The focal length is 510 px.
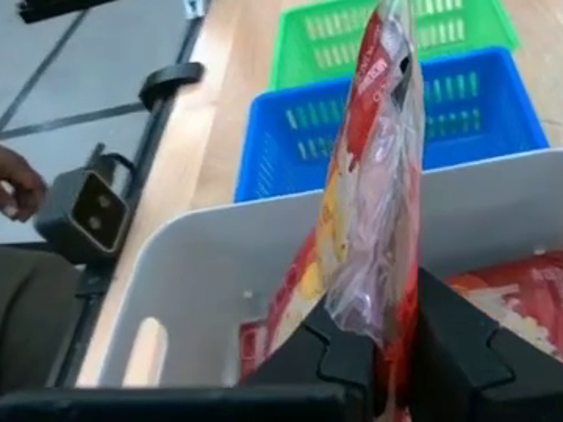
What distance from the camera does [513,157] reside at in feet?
0.619

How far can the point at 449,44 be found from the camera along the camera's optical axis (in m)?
0.379

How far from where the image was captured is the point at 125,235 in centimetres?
35.8

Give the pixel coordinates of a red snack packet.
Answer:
(368, 147)

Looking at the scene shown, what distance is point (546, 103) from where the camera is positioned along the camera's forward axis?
0.315 metres

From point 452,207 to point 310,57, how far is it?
232 mm

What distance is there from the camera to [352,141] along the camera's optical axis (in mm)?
89

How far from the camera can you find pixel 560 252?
0.206 meters

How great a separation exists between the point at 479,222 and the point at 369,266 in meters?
0.151

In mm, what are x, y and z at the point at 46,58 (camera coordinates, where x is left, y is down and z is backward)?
(1234, -807, -2781)

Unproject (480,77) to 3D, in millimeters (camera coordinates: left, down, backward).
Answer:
(-116, -78, -283)

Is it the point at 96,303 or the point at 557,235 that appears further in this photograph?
the point at 96,303

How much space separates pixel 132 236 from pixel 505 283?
0.818ft

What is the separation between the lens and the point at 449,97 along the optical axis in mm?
297

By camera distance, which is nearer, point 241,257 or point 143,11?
point 241,257

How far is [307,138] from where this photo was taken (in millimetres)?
329

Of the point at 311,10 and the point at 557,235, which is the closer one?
the point at 557,235

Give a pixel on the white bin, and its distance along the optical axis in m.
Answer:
[190, 272], 0.237 m

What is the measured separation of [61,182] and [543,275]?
276 mm
